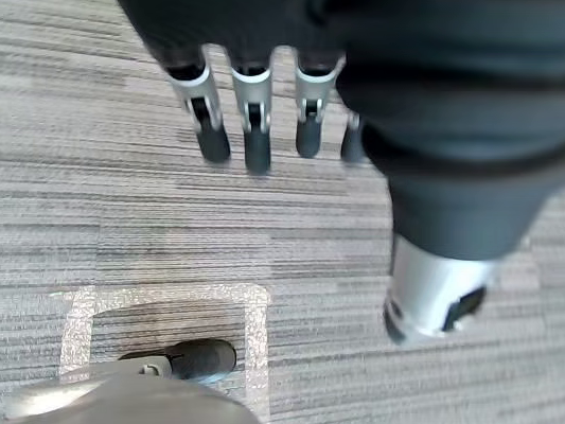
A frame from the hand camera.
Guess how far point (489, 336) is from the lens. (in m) 0.687
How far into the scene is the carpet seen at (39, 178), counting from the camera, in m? 0.559
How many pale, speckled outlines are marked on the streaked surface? One
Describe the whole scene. A dark grey and silver robotic hand reaches in from the top of the picture over a grey surface with fine streaks. At the lower left, a pale, speckled outline is marked on the surface. A silvery piece with a dark rounded tip pokes in from the bottom edge, partly inside that outline.
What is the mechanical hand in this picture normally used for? Gripping and handling objects
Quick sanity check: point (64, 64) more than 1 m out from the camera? nope
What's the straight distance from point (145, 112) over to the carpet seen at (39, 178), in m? 0.212
